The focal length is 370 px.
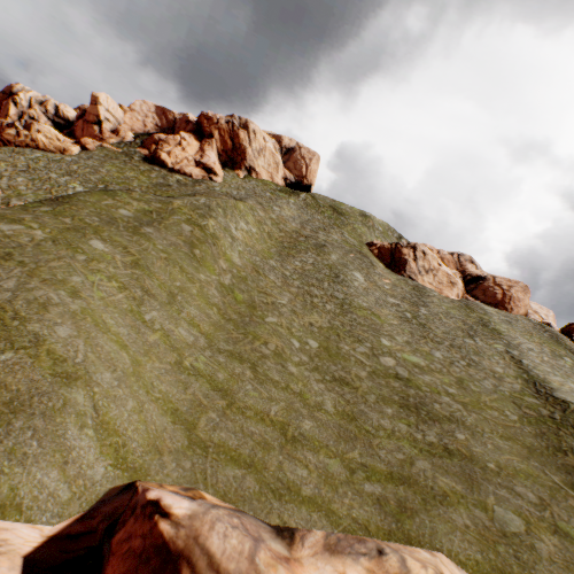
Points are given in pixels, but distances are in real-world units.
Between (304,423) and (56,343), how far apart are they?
10698mm

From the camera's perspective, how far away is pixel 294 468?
14.1 metres

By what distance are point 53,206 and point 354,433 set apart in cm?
2396

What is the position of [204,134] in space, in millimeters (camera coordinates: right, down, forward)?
(-14818, -27725, 70597)

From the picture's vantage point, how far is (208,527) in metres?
7.47

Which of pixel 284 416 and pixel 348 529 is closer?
pixel 348 529

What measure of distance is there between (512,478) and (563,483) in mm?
2665

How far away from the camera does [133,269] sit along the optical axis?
2155 cm

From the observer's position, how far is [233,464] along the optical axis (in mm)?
13255

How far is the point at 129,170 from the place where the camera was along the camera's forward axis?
187 feet

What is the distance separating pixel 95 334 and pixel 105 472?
5.61 metres

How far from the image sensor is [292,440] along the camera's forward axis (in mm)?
15671

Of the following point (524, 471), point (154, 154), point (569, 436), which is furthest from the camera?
point (154, 154)

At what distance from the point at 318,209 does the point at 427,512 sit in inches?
2374

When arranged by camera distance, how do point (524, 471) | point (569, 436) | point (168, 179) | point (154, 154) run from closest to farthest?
point (524, 471) < point (569, 436) < point (168, 179) < point (154, 154)

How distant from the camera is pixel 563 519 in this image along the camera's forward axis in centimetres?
1404

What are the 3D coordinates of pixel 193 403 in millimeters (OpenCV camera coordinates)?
(-3921, 4969, 15520)

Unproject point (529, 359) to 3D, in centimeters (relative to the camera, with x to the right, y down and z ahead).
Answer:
(2217, 666, 3184)

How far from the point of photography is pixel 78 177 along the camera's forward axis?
48737 mm

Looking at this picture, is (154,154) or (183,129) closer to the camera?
(154,154)

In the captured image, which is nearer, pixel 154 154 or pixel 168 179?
pixel 168 179

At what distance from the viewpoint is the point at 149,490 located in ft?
25.7

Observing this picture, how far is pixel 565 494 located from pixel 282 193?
6202 cm
